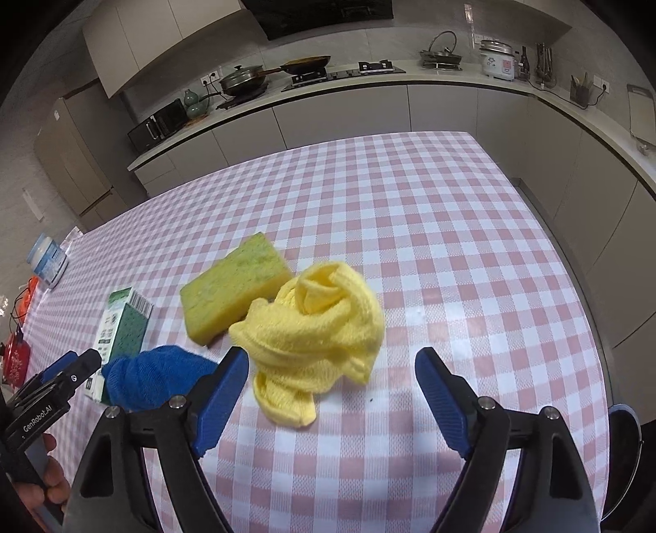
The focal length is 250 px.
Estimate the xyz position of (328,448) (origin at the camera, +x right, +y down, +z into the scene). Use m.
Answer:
(-0.001, 0.100, 0.128)

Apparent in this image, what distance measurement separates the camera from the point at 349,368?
0.118 m

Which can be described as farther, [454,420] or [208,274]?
[208,274]

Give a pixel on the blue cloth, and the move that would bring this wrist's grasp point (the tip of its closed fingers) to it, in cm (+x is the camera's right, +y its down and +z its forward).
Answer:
[158, 379], offset (-12.3, 3.2, 1.0)

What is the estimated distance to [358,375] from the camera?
11.4 centimetres

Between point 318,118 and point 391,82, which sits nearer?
point 391,82

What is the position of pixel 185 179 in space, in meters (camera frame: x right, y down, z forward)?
(-1.094, -0.778, 1.563)

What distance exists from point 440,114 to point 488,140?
38.2cm

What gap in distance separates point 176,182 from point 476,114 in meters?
2.137

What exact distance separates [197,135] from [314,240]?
165.0 cm

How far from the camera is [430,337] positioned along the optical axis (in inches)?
6.18

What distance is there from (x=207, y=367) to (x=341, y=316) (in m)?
0.118

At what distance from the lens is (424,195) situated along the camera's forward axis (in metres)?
0.242

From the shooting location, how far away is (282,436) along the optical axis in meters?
0.137

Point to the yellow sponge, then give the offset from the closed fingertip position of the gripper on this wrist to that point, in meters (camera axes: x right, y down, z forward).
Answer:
(233,295), offset (-0.077, -0.026, 0.059)

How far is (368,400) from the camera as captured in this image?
142 mm

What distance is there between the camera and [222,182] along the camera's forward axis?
1.227ft

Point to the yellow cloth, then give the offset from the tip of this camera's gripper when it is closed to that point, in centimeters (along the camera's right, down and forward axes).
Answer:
(315, 332), offset (-0.7, -1.4, -1.8)

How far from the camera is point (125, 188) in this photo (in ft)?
4.859

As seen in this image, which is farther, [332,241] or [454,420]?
[332,241]
